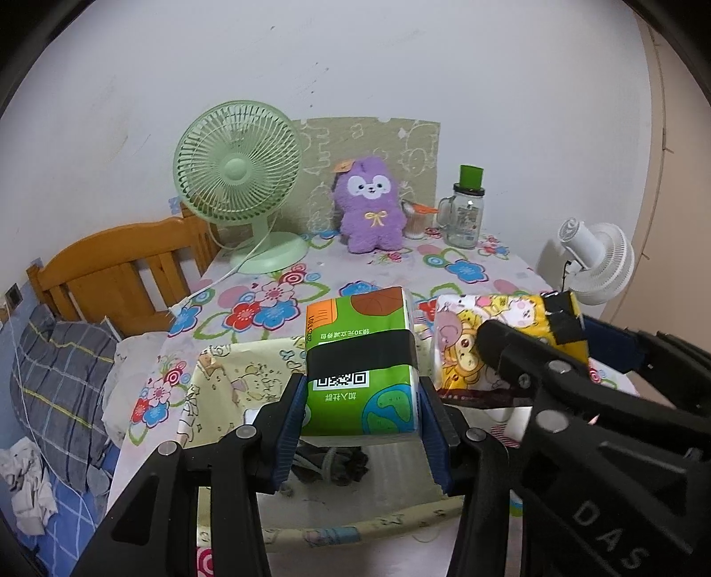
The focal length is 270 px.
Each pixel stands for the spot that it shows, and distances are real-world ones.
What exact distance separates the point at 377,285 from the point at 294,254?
189mm

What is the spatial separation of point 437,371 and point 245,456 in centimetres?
8.7

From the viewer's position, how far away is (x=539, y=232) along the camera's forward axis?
73.5 centimetres

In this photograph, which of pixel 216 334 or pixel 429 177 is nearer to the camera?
pixel 216 334

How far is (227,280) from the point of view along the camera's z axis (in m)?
0.49

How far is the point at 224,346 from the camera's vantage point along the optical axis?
20.7 cm

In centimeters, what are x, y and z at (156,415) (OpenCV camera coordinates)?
(-24.5, 12.8, 24.6)

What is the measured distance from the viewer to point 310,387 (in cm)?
11.0

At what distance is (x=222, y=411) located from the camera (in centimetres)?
20.5

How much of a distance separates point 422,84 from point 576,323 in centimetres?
64.7

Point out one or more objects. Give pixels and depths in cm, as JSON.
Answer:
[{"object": "cream fabric storage box", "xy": [221, 377], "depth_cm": 21.4}, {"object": "green tissue pack", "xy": [359, 355], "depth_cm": 11.4}]

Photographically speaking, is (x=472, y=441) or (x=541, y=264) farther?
(x=541, y=264)

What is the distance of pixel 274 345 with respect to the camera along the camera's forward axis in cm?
21.4

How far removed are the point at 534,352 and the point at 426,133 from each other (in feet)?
2.13

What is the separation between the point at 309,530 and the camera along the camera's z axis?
0.10 m

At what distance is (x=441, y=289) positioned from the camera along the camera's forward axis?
0.45m

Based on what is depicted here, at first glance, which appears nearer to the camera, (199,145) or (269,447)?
(269,447)

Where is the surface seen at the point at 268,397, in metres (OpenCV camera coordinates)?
(-0.086, 0.083, 0.242)
